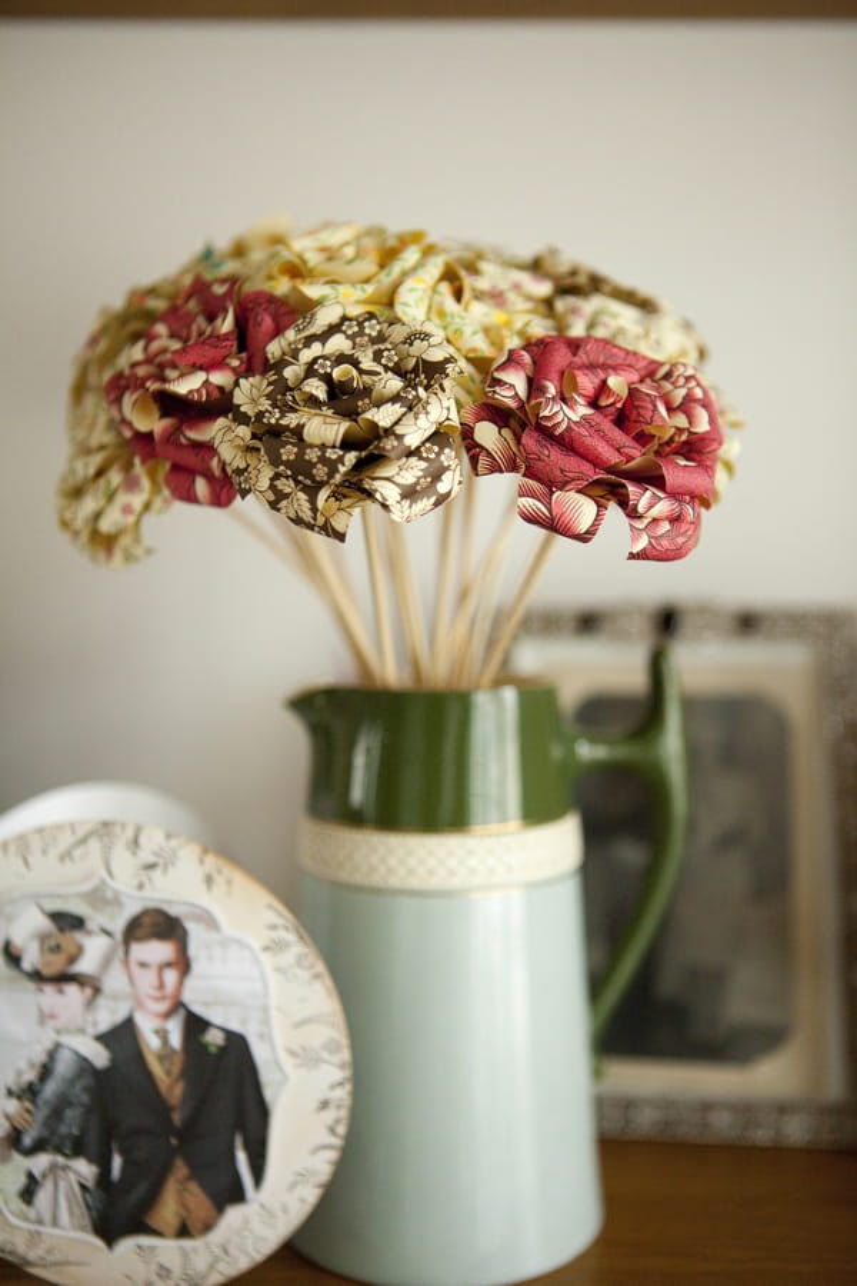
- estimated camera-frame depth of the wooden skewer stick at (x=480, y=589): 642mm
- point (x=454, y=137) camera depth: 767mm
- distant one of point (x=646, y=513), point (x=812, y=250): Point (x=812, y=250)
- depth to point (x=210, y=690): 779mm
